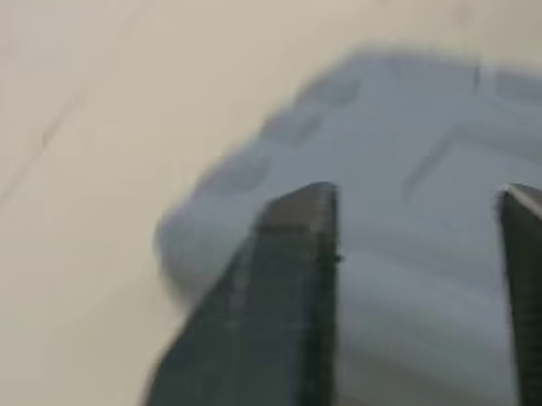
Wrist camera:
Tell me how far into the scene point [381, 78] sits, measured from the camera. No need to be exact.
0.25 m.
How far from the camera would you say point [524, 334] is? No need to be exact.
0.08 m.
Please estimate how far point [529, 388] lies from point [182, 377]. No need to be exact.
0.04 m.
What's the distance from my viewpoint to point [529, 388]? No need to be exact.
0.08 m.
